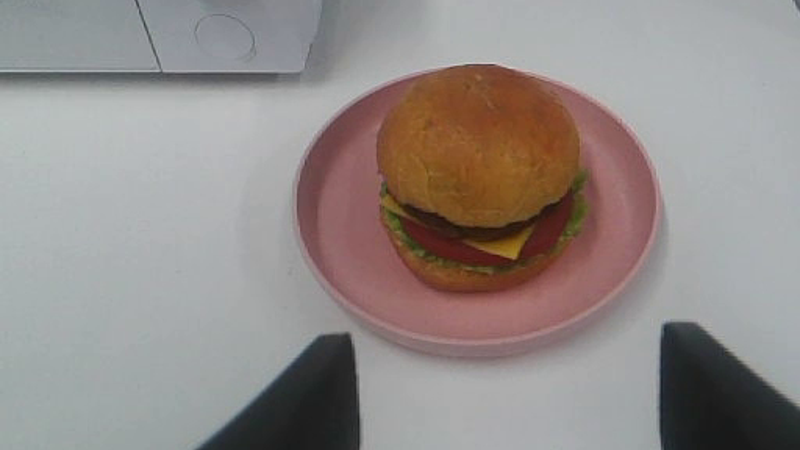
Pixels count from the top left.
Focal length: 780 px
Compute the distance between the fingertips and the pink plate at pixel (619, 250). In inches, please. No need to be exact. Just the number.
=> 13
